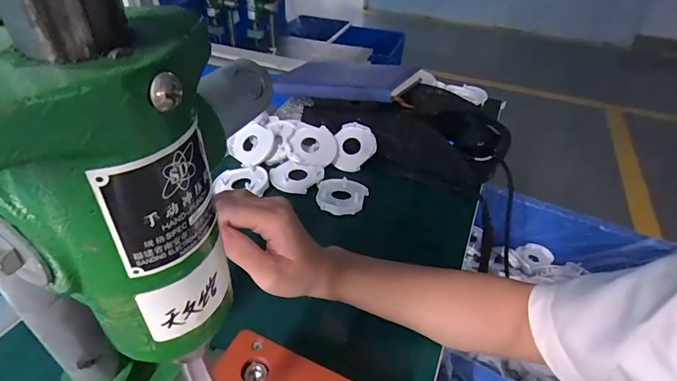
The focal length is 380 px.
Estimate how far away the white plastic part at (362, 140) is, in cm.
53.9
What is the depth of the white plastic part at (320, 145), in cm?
52.7
